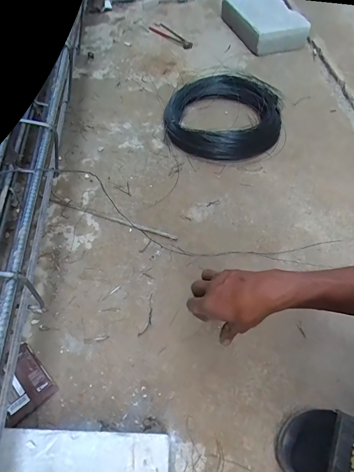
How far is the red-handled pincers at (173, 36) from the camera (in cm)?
115.4
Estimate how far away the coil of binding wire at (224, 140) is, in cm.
86.1
